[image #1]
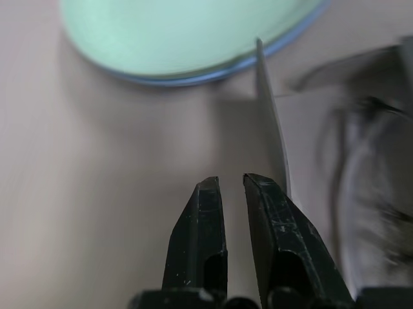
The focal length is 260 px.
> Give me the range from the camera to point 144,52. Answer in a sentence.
I'd say 7.2 inches.
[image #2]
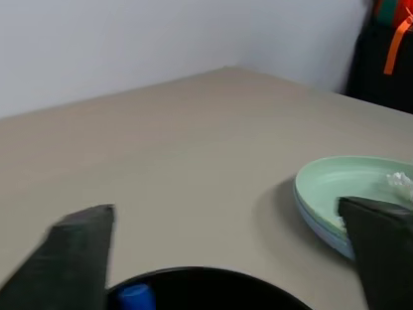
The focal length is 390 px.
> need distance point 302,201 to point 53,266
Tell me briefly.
Around 11.6 inches.
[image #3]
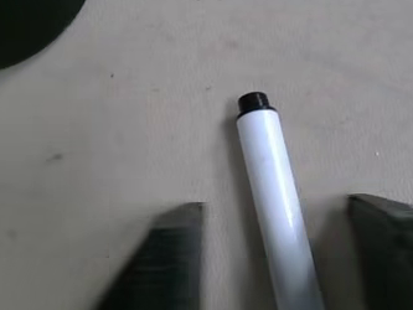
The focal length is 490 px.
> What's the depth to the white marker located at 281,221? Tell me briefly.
Somewhere near 4.0 inches.
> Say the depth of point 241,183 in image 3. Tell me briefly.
Roughly 4.5 inches from the viewpoint.
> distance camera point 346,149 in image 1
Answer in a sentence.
It's 5.2 inches away.
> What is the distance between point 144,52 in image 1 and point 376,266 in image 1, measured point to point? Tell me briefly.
Roughly 7.4 inches in a straight line.
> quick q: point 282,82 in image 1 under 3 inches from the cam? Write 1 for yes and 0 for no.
0
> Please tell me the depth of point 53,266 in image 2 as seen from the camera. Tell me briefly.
Around 2.6 inches.
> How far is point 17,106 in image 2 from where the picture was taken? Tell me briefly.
Maybe 23.0 inches.
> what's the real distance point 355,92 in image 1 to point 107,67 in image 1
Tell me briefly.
About 6.2 inches, straight-line.
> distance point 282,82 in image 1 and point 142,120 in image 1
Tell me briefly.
Around 3.6 inches, point to point.
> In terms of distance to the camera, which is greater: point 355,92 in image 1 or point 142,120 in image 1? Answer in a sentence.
I'd go with point 142,120 in image 1.
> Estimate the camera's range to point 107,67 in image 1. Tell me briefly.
7.0 inches, roughly.
